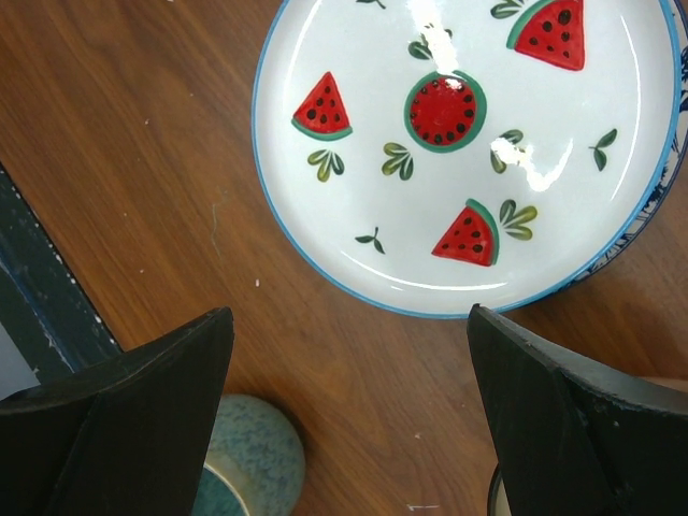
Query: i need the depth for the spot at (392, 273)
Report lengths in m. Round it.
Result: 0.24
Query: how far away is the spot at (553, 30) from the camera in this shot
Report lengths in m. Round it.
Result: 0.20
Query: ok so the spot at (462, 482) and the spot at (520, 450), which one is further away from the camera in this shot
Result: spot at (462, 482)
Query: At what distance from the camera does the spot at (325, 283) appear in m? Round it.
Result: 0.31
